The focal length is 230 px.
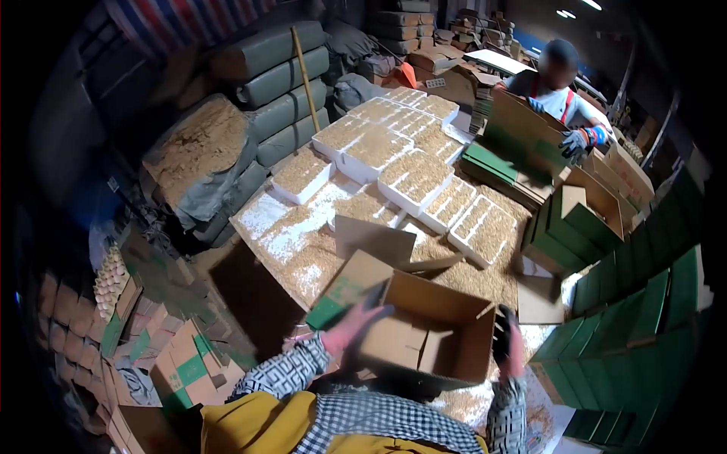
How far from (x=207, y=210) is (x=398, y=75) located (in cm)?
323.2

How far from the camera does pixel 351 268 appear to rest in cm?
70.4

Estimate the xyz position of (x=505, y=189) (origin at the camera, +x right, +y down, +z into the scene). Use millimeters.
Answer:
(585, -184, 836)

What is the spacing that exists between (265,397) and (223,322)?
1031 mm

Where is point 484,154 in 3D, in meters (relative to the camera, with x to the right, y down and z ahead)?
(0.515, -0.345, 0.871)

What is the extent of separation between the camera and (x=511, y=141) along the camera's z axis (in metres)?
0.771

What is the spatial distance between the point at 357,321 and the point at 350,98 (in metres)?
2.182

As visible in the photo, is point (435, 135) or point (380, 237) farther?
point (435, 135)

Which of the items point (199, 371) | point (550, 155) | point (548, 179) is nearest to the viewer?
point (199, 371)

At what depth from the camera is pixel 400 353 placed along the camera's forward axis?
20.91 inches

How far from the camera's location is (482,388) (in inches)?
20.76

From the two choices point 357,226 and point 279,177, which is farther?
point 279,177

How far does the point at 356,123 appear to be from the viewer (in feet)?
3.197

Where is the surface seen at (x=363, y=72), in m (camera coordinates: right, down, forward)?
(-0.030, -2.251, 2.683)

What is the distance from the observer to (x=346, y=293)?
65.0 centimetres

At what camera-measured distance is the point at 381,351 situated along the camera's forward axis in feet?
1.709

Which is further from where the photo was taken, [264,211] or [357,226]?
[264,211]

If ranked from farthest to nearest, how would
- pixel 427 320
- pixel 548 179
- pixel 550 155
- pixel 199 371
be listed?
pixel 548 179 → pixel 550 155 → pixel 199 371 → pixel 427 320

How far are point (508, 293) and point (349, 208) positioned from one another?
0.632m

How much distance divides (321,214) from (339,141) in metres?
0.310

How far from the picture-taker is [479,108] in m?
1.909

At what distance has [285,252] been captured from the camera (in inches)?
31.95

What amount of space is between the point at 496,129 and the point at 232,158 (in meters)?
1.380
